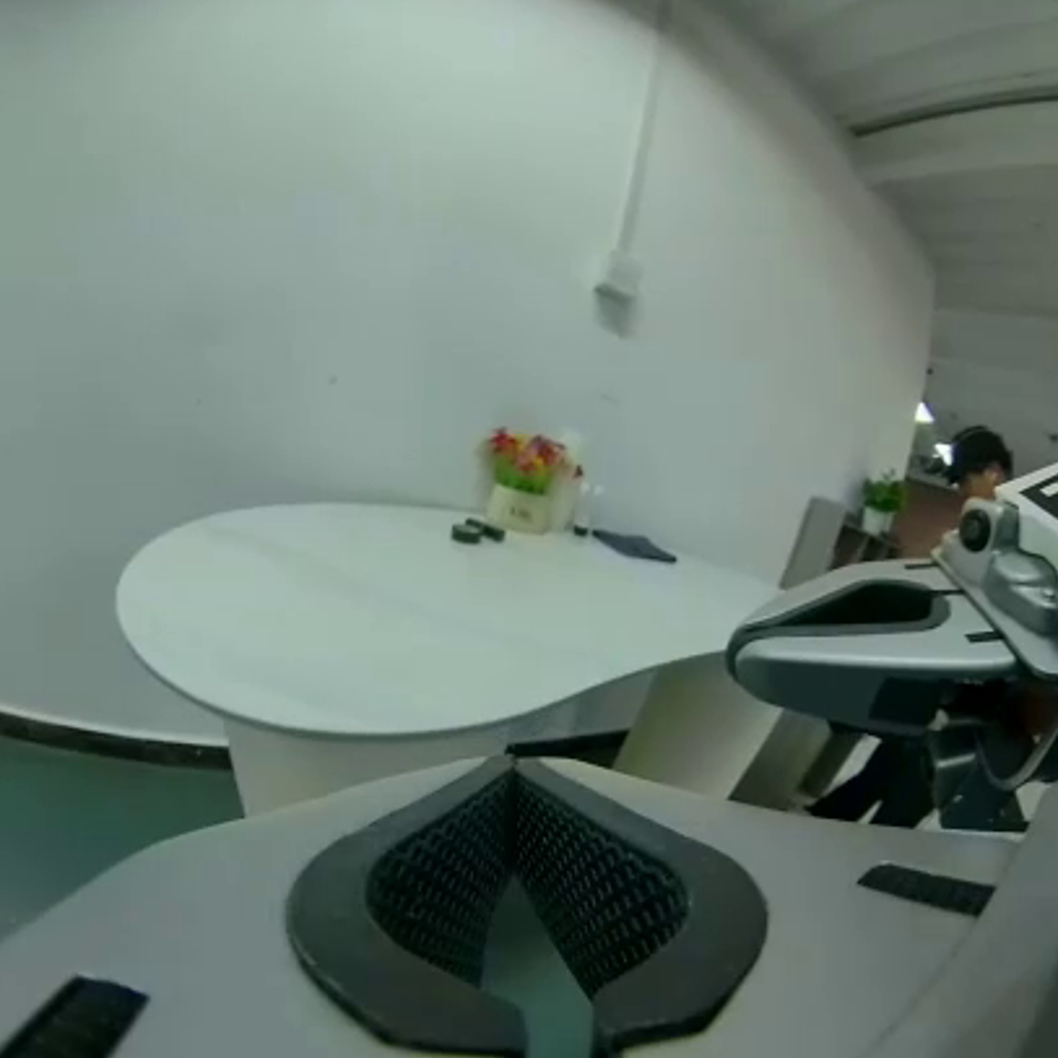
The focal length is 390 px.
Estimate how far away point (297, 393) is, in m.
0.636
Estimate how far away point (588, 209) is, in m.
0.655
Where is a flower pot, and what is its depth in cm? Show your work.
Location: (513, 510)
Edge pixels: (487, 503), (550, 517)
Span in pixels = √((550 − 487)² + (517 − 503)²) = 65 px
Physical span ≈ 12.9 cm
Distance = focal length × physical span / span in pixels = 390 × 12.9 / 65 = 77.4 cm
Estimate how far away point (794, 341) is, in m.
0.933
